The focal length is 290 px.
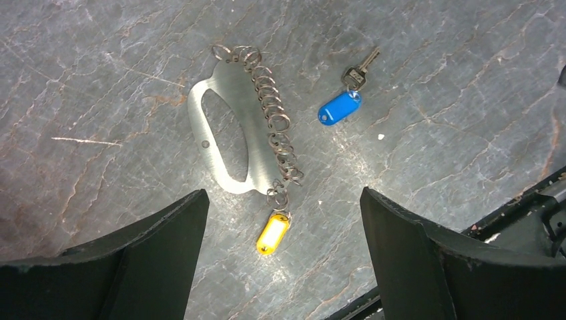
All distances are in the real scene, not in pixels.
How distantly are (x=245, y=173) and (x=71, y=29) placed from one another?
222mm

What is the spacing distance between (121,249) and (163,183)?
245 mm

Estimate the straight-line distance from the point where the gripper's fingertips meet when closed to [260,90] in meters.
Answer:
0.177

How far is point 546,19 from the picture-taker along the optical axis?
1.036 feet

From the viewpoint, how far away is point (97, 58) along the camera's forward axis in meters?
0.286

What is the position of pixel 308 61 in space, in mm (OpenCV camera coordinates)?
(22, -105, 302)

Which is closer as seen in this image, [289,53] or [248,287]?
[289,53]

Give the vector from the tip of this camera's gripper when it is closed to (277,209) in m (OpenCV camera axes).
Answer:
(-0.009, 0.035, 0.168)

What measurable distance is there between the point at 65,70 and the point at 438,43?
388 mm

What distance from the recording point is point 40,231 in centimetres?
30.1

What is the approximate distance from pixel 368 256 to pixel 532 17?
32.2 cm

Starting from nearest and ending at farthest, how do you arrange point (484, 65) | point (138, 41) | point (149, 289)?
point (149, 289) < point (138, 41) < point (484, 65)

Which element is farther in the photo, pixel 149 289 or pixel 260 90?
pixel 260 90

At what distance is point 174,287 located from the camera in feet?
0.346

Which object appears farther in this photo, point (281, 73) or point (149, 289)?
point (281, 73)

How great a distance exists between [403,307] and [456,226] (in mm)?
288

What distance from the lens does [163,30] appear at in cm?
28.7

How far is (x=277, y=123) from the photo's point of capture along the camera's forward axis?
0.307m

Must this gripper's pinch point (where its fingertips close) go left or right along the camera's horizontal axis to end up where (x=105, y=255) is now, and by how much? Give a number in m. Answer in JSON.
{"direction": "left", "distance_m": 0.043}

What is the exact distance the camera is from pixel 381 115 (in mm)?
314

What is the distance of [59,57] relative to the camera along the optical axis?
0.928 feet

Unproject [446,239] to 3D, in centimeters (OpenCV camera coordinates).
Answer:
(4.7, 2.3, 8.4)

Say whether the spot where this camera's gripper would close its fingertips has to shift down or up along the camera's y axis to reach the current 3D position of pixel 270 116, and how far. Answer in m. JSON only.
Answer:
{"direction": "up", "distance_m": 0.065}

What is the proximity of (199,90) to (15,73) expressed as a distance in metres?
0.179

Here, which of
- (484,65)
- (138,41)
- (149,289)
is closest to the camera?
(149,289)

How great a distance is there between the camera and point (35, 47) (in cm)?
28.0

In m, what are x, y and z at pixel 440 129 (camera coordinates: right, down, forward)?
(0.172, -0.035, 0.321)
